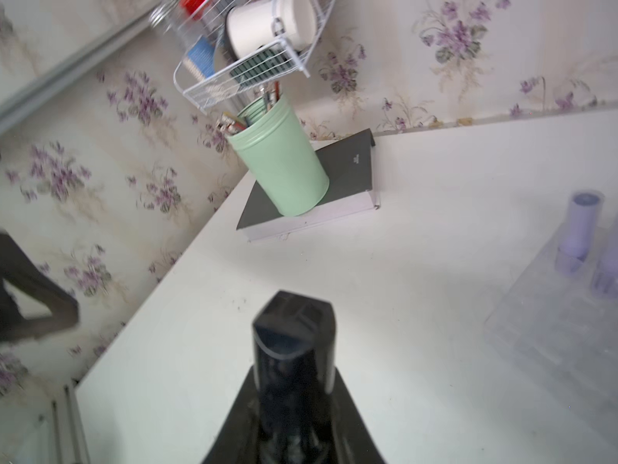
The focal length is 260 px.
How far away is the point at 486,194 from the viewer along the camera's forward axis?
357 mm

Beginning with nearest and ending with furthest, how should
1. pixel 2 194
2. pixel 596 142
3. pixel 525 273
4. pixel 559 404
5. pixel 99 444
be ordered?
pixel 559 404 → pixel 525 273 → pixel 596 142 → pixel 99 444 → pixel 2 194

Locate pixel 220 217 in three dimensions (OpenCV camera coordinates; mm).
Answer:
(-232, -36, 659)

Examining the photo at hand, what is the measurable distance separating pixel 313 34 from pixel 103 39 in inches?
17.41

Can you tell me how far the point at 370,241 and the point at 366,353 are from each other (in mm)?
150

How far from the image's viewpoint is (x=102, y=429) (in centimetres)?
40.2

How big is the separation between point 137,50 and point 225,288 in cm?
54.3

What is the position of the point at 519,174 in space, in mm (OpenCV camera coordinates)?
(267, -68, 353)

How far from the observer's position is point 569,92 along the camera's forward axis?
398 mm

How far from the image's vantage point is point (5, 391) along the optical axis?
1.505ft

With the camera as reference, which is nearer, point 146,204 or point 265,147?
point 265,147

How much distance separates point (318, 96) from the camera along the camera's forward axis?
0.612 metres

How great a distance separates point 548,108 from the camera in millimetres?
421

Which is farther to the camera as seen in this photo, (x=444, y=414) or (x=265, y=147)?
(x=265, y=147)

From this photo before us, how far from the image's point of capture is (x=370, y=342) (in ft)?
1.000

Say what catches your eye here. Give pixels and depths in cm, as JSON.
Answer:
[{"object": "dark notebook", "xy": [348, 169], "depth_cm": 45.3}]

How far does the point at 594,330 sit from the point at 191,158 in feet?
2.466

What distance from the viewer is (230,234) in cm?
58.4
